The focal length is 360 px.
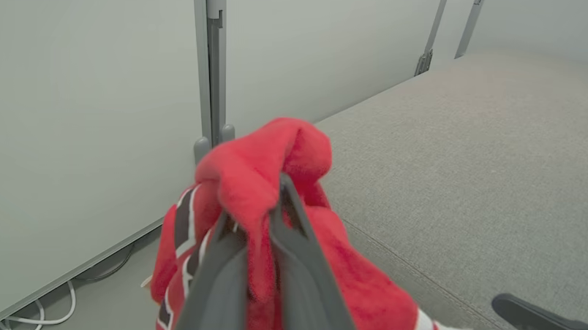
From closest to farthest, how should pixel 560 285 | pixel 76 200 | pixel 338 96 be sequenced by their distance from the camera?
pixel 560 285 < pixel 76 200 < pixel 338 96

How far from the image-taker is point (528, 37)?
1264mm

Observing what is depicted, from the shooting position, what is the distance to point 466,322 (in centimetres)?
38.3

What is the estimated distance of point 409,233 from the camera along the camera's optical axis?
445mm

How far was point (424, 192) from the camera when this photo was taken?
490mm

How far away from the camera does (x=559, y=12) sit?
1.16 meters

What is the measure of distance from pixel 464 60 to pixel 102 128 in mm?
921

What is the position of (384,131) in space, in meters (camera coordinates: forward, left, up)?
(0.614, -0.152, 0.058)

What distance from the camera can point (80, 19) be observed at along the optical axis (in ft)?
1.59

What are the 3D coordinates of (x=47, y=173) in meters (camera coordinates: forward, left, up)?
(0.544, 0.394, -0.014)

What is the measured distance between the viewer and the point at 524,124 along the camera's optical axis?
25.82 inches

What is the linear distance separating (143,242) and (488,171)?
73.0 centimetres

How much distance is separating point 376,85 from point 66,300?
3.776 feet

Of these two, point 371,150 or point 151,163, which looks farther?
point 151,163

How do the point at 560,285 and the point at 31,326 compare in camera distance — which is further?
the point at 31,326

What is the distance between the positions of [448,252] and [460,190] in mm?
107

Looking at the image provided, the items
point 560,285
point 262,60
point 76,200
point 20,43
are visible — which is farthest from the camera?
point 262,60

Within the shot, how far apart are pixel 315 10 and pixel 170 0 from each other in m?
0.41

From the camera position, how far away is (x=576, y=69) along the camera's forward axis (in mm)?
1017

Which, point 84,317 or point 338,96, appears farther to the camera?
point 338,96

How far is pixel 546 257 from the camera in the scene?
41.5 cm

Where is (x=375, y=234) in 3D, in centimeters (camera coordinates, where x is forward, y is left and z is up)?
(45.3, -10.1, -8.7)

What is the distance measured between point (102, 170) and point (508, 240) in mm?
630
